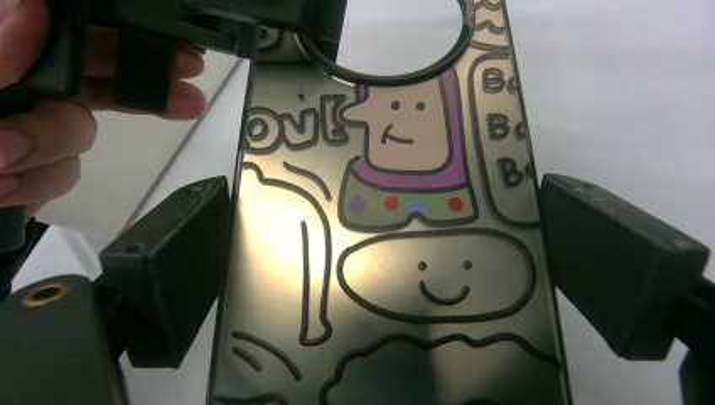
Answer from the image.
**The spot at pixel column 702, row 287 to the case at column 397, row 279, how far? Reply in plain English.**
The straight-line distance between the spot at pixel column 702, row 287 and the case at column 397, row 279 is 5.5 cm.

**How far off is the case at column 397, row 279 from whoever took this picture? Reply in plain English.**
As far as I can tell, the case at column 397, row 279 is 8.3 cm from the camera.

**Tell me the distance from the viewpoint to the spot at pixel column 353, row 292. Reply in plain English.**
Measured from the camera, the spot at pixel column 353, row 292 is 8.3 cm away.

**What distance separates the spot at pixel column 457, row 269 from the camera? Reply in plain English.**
The distance between the lens and the spot at pixel column 457, row 269 is 8.3 cm.

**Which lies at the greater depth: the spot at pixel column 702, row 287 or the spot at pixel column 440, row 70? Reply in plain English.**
Between the spot at pixel column 702, row 287 and the spot at pixel column 440, row 70, the greater distance from the camera belongs to the spot at pixel column 440, row 70.

